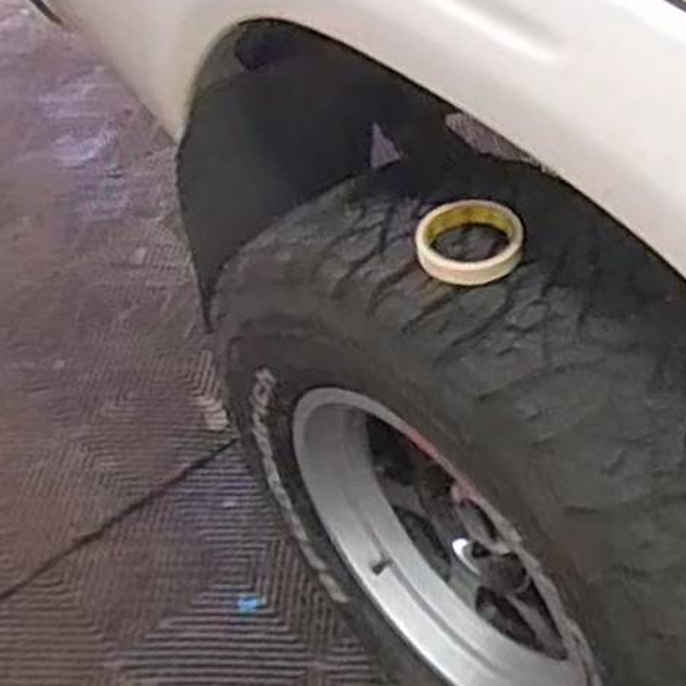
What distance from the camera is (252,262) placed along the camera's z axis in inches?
43.47

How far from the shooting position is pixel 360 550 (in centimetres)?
137.8

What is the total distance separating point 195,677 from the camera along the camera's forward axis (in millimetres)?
1518

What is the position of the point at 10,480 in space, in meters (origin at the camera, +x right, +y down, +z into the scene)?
(-0.500, 0.204, 1.735)

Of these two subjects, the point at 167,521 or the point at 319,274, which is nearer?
the point at 319,274

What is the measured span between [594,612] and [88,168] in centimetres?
159.8

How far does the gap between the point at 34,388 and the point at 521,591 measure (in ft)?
3.161

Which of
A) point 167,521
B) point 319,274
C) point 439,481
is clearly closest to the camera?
point 319,274

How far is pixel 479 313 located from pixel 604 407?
132mm

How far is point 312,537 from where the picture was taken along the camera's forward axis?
4.613ft

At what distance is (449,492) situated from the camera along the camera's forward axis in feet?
4.093

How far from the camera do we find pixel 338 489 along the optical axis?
1.358 m

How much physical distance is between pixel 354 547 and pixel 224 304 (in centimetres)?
37.1

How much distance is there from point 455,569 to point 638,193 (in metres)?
0.738

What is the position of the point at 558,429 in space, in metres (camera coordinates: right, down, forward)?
(0.176, 0.070, 0.864)

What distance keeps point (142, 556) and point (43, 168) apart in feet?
3.048

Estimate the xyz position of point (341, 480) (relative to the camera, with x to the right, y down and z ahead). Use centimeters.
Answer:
(0.2, 16.7, 134.9)

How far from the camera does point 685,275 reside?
0.672 meters

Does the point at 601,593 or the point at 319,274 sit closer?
the point at 601,593

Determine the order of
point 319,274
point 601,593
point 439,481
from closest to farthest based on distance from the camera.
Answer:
point 601,593, point 319,274, point 439,481

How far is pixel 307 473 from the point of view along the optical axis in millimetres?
1363

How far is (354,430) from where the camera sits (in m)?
1.305
